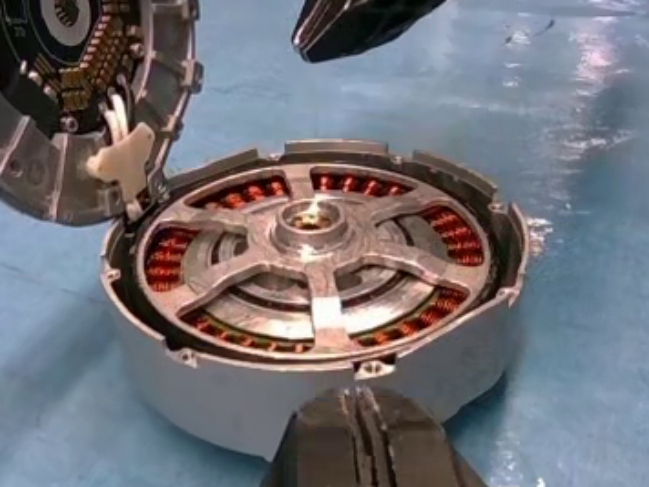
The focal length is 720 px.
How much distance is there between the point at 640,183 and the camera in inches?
9.71

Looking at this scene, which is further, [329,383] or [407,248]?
[407,248]

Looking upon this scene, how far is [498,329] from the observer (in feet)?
0.455

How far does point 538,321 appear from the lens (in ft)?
0.611

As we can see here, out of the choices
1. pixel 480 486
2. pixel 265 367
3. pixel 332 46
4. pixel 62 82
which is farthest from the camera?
pixel 332 46

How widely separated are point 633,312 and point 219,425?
114mm

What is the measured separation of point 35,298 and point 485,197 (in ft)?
0.402

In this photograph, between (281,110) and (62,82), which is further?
(281,110)

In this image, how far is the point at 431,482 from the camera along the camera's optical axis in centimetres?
7.0

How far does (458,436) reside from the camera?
0.511ft

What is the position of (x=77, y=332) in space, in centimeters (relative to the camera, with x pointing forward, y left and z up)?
(18.4, 6.4, -2.3)

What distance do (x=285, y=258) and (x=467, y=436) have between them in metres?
0.055

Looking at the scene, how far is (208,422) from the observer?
135 millimetres

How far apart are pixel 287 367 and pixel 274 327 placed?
14 millimetres

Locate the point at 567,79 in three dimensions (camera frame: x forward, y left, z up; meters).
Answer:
(0.323, -0.104, 0.070)

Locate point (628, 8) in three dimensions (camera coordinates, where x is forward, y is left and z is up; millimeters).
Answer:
(406, -162, 125)

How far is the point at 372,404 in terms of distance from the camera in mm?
84

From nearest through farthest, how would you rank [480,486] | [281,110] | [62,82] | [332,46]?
[480,486], [62,82], [332,46], [281,110]

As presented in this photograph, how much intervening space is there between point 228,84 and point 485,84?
11.1cm

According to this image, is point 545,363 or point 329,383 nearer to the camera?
point 329,383

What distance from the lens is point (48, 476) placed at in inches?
5.70

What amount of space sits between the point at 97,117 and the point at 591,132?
190mm

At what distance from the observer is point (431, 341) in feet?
0.432
